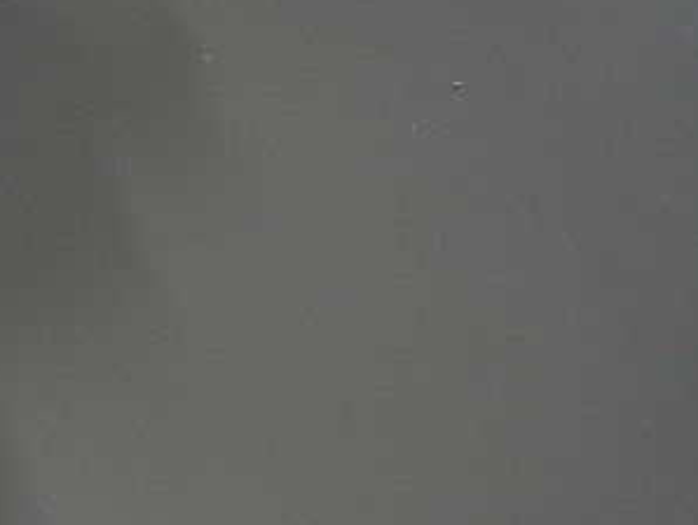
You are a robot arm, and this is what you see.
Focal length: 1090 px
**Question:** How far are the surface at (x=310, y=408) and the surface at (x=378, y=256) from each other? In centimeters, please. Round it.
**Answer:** 6 cm

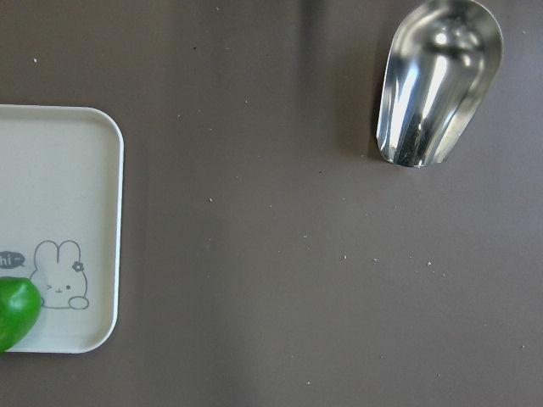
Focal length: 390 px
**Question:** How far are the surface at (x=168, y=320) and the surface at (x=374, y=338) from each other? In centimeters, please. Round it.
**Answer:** 20 cm

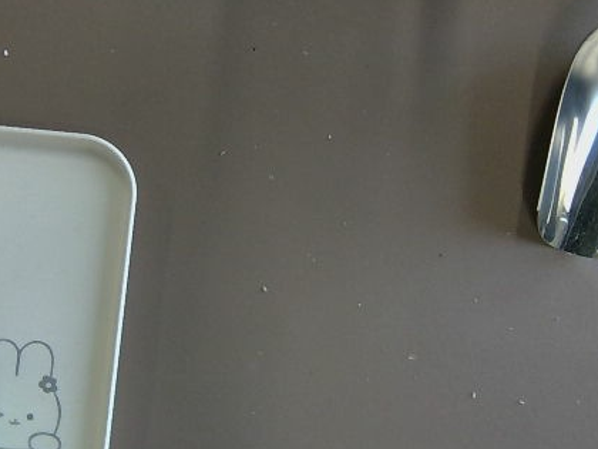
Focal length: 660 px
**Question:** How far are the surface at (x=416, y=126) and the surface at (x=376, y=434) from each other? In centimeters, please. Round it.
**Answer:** 18 cm

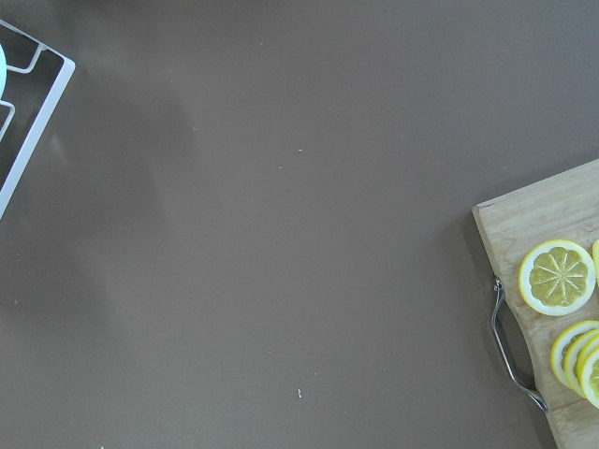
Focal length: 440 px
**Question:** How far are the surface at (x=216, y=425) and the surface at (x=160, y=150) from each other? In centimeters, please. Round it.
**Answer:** 24 cm

